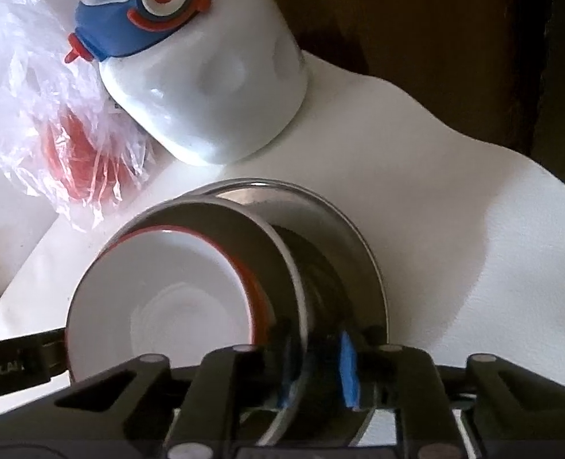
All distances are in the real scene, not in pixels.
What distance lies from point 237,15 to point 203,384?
0.570 ft

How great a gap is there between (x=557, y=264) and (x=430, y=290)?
0.202ft

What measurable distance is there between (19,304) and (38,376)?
0.216 m

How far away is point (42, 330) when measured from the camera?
0.917 ft

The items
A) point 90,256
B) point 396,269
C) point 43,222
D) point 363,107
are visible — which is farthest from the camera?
point 43,222

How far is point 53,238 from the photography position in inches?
12.42

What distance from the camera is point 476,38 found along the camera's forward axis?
35.3cm

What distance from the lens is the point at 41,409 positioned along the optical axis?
63mm

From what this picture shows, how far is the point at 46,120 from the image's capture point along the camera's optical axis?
243 millimetres

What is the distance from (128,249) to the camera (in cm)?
16.4

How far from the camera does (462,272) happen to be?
0.589ft

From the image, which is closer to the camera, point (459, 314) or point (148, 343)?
point (148, 343)

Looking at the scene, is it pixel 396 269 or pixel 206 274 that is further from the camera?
pixel 396 269

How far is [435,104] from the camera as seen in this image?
0.375 metres

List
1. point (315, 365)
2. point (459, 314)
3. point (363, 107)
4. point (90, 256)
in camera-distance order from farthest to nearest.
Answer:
point (90, 256) > point (363, 107) > point (459, 314) > point (315, 365)

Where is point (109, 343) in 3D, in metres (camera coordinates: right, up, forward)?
(-0.070, -0.046, 0.156)

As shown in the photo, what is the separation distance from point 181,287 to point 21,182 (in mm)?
213

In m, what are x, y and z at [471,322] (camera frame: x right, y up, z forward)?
(0.083, -0.041, 0.170)

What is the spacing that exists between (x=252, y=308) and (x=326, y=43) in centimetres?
21.4

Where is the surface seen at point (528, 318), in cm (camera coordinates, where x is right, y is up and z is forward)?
(10.6, -3.9, 15.9)

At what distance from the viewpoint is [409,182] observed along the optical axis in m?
0.208

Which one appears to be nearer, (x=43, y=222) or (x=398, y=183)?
(x=398, y=183)

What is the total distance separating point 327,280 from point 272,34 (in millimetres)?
140
